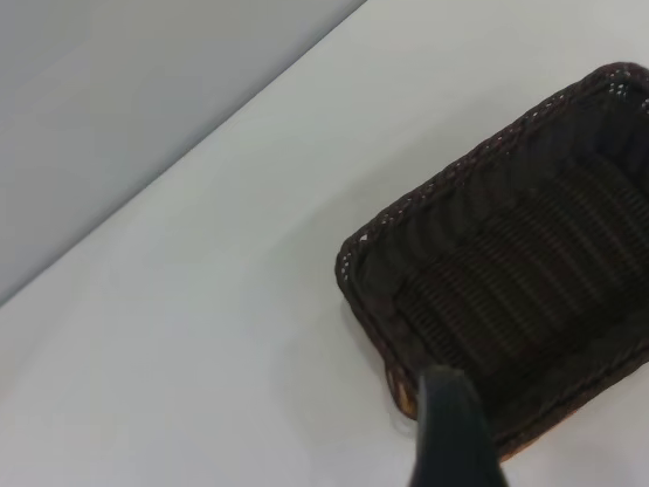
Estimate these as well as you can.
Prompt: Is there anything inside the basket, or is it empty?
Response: The basket looks empty.

Prompt: Which one's further back, the spot at (9, 221) or the spot seen at (538, 292)?
Response: the spot at (9, 221)

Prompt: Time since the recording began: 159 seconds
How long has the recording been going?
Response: 159 seconds

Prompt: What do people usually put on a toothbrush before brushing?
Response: Toothpaste

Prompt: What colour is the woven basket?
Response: Dark brown

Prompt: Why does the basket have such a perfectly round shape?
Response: It isn't round; it's rectangular

